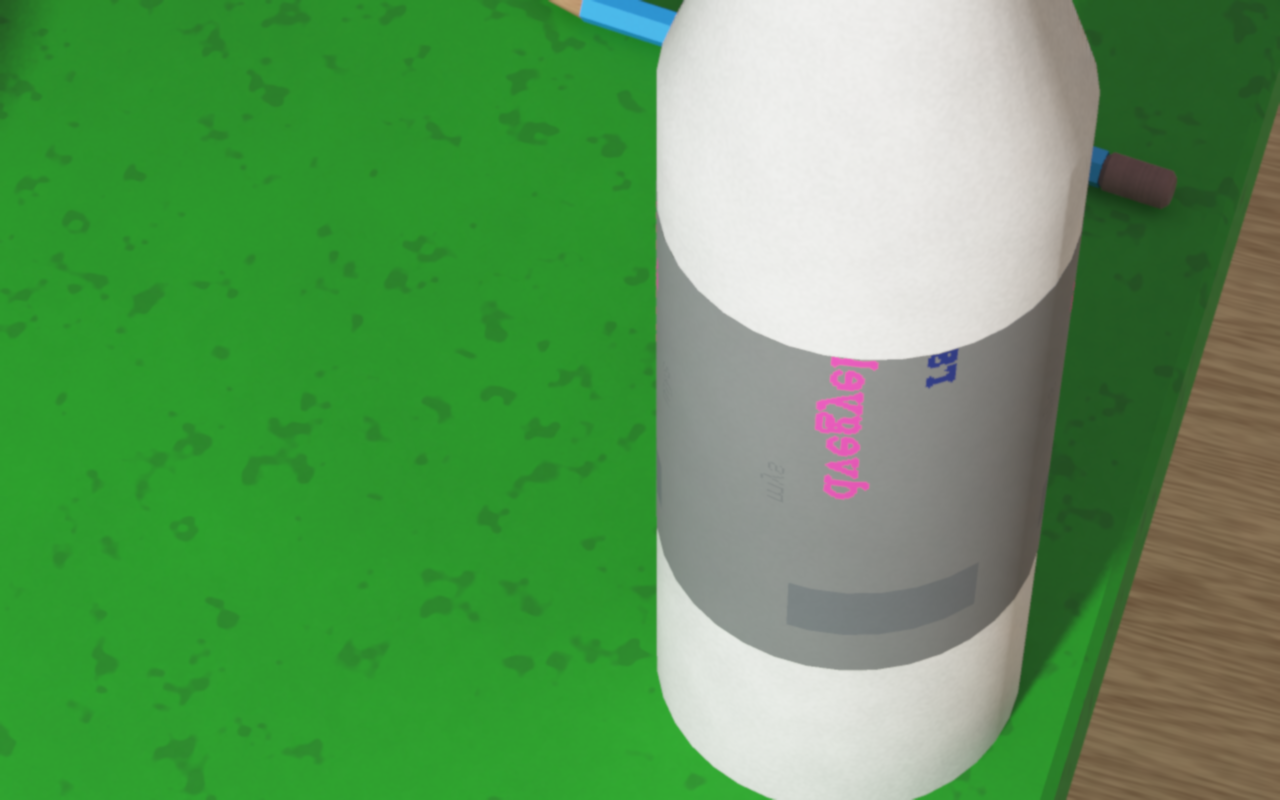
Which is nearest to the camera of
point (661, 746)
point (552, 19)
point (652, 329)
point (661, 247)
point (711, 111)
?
point (711, 111)

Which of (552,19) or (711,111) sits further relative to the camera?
(552,19)

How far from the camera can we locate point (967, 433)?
20.50 inches

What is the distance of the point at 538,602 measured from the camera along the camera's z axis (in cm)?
61.8

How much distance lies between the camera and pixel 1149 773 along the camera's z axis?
1336 millimetres

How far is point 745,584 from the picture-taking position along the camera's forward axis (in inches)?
21.76

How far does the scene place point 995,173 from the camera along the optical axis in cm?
48.3

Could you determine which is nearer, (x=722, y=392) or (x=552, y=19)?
(x=722, y=392)

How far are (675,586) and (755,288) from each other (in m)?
0.088

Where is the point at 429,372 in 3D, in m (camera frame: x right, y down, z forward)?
(-0.037, -0.005, 0.649)

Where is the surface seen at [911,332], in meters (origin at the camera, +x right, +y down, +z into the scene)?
(0.036, -0.009, 0.499)

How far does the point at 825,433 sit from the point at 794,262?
3.5 cm

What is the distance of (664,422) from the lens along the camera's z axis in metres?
0.548

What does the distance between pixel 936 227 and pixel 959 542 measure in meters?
0.073

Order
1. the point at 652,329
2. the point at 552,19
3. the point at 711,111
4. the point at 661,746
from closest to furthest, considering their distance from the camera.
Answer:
the point at 711,111 < the point at 661,746 < the point at 652,329 < the point at 552,19

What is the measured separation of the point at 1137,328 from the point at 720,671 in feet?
0.400

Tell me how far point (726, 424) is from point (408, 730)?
104mm

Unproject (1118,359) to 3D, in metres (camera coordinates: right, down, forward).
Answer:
(0.084, -0.007, 0.650)

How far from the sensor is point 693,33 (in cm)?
49.1

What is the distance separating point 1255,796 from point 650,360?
2.392 feet

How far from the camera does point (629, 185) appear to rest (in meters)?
0.676

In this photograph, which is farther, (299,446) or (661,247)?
(299,446)

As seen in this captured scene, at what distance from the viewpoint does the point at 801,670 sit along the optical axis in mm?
564
